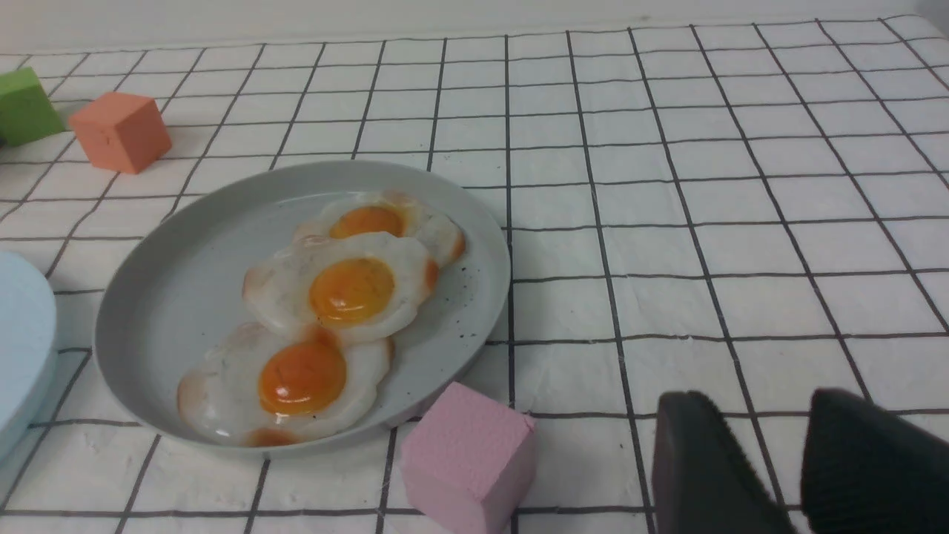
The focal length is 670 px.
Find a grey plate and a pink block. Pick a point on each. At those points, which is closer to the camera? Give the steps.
Grey plate: at (185, 274), depth ≈ 33.6 cm
Pink block: at (468, 452), depth ≈ 22.1 cm
Compare the depths: 22.1 < 33.6
Closer to the camera: pink block
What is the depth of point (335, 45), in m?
0.530
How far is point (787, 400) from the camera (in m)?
0.268
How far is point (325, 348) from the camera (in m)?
0.287
